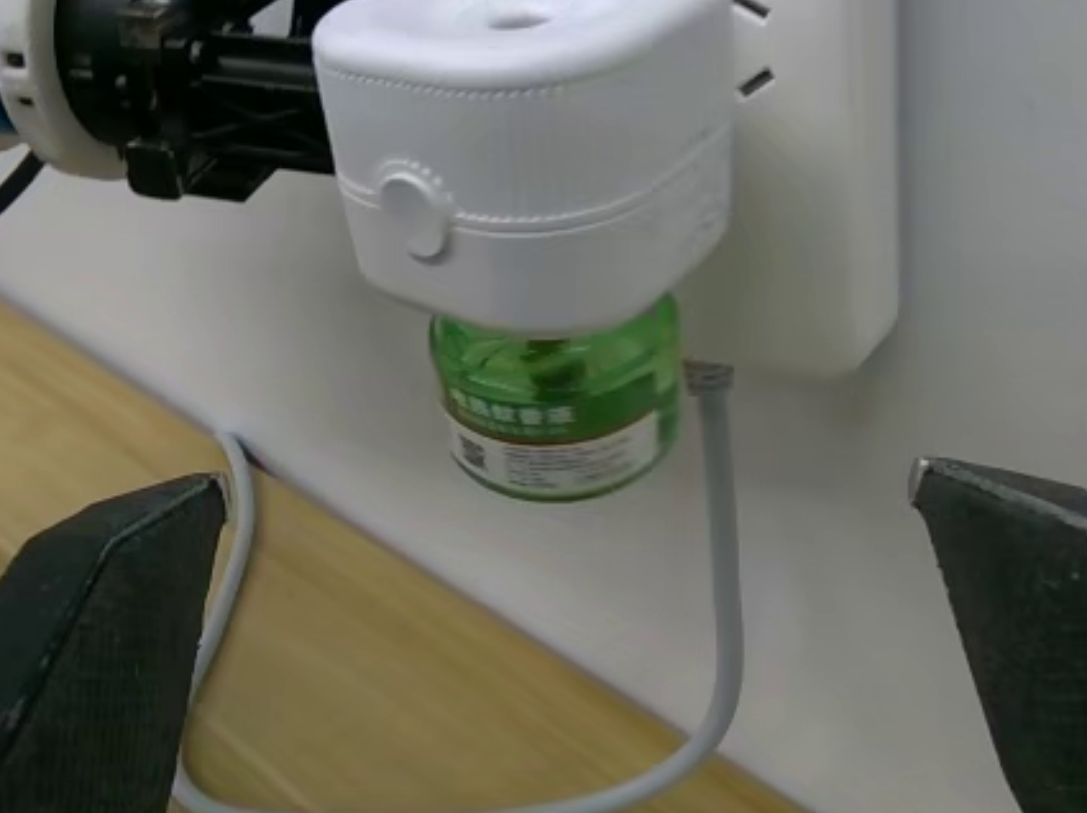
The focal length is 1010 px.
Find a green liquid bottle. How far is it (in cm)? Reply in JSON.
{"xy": [553, 397], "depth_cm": 17.4}
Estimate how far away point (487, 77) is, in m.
0.14
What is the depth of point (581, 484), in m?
0.19
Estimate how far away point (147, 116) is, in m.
0.21
